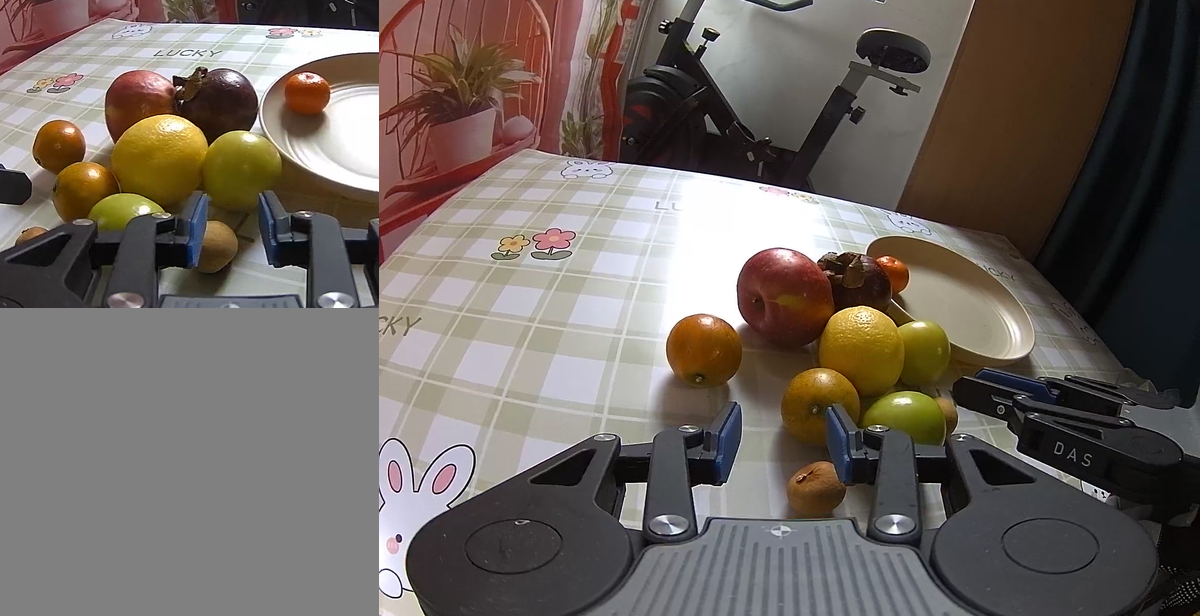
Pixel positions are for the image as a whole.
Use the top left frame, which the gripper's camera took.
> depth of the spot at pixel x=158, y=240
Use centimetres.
9.7 centimetres
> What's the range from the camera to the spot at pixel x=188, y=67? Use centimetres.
41.4 centimetres
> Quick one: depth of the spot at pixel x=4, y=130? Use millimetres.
368 millimetres
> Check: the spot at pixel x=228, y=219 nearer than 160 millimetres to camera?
no
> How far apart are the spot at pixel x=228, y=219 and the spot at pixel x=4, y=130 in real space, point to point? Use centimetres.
28.5 centimetres
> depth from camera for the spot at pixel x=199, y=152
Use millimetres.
217 millimetres
